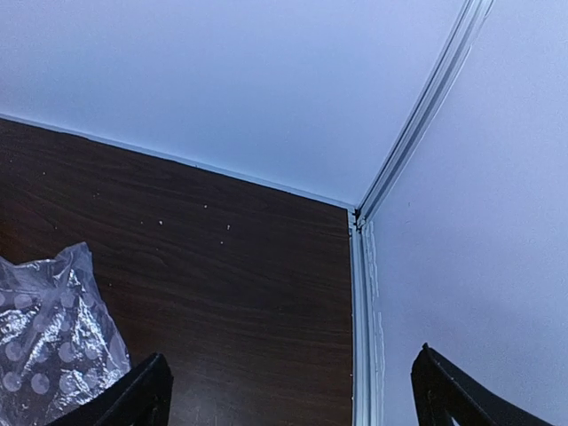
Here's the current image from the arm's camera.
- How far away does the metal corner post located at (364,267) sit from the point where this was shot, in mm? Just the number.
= 520
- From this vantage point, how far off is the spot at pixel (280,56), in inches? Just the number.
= 17.9
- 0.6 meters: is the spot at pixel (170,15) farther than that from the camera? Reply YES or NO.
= NO
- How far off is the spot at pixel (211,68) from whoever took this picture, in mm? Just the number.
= 475
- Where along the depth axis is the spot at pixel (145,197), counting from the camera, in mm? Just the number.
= 486
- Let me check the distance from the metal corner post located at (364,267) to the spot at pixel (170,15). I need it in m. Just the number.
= 0.558
